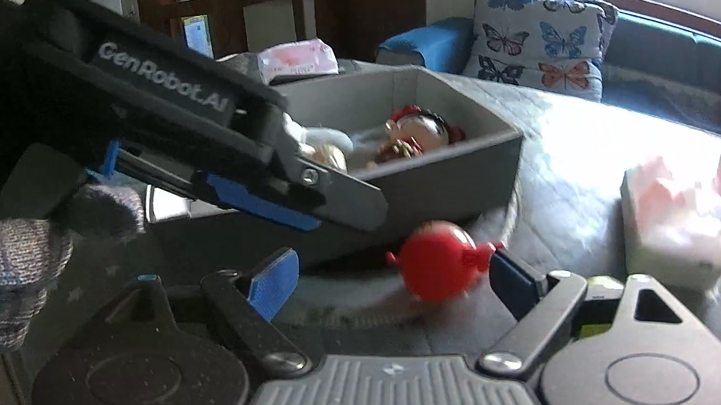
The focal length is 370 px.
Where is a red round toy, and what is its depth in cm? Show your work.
Location: (441, 263)
Edges: (406, 289), (471, 237)
Apparent span = √((471 − 406)² + (289 − 237)²) = 83 px
Physical span ≈ 5.0 cm
Distance from the camera = focal length × physical span ÷ apparent span = 370 × 5.0 ÷ 83 = 22.3 cm
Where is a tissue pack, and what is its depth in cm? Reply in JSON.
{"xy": [677, 228], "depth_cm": 19.3}
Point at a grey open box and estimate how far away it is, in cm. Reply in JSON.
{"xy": [443, 168], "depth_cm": 25.9}
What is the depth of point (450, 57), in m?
1.509
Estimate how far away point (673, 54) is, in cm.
133.8
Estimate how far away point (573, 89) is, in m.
1.365
